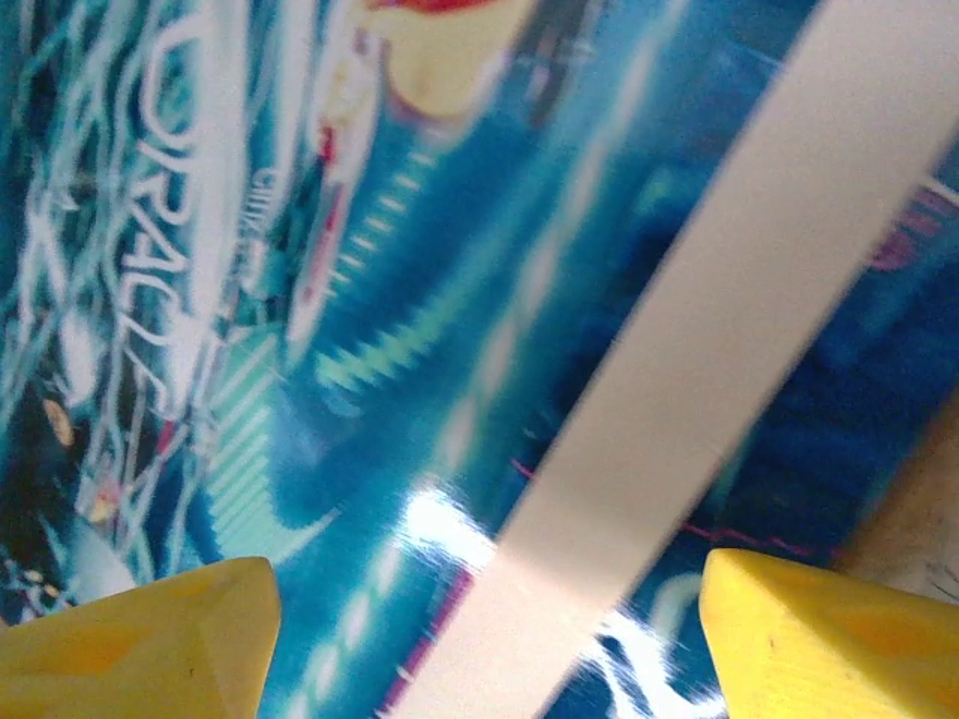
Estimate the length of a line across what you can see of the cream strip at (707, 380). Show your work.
Actual span: about 2.5 cm
Edge pixels: (623, 329), (758, 412)
Span in pixels = sqrt((758 - 623)^2 + (412 - 329)^2) = 158 px
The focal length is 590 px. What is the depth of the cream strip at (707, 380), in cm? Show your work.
Distance = focal length * actual span / span in pixels = 590 * 2.5 / 158 = 9.3 cm
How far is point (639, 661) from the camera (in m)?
0.104
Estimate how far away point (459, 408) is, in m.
0.116
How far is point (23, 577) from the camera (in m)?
0.188
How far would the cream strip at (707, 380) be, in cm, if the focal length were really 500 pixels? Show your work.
Distance = focal length * actual span / span in pixels = 500 * 2.5 / 158 = 7.9 cm
